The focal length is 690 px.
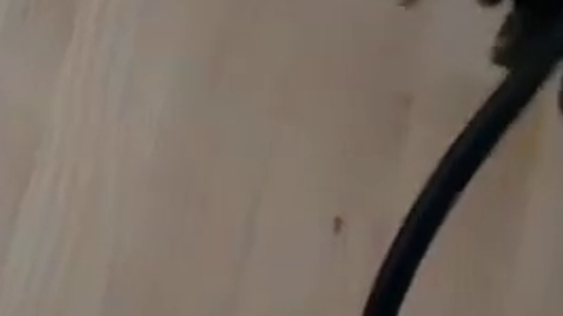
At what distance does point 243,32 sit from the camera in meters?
0.253

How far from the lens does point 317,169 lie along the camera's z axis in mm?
235

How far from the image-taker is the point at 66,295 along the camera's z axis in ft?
0.776

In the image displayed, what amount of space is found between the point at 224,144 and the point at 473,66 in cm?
9.0

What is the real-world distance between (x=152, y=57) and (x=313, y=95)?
6.1cm

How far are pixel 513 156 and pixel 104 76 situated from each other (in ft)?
0.485

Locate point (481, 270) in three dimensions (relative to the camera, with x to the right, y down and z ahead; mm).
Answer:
(65, 37, 216)

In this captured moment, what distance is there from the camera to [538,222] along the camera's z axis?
21.8 cm

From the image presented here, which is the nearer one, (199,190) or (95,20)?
(199,190)

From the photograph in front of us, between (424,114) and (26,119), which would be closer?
(424,114)

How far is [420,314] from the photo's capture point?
21.6cm

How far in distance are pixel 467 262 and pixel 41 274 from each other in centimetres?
14.7

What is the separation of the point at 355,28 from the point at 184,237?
0.310 ft

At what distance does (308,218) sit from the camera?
0.230 m

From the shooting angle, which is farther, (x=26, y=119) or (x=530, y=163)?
(x=26, y=119)

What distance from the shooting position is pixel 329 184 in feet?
0.763

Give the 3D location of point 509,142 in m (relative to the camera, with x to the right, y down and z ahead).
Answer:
(0.076, -0.005, 0.226)

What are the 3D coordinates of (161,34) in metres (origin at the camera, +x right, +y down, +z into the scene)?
(-0.044, -0.044, 0.258)

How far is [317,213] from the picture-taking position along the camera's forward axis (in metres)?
0.230

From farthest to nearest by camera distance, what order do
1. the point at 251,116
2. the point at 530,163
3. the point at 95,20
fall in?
the point at 95,20, the point at 251,116, the point at 530,163

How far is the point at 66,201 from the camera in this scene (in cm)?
24.6

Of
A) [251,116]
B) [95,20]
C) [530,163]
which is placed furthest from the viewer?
[95,20]

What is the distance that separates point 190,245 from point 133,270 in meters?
0.022
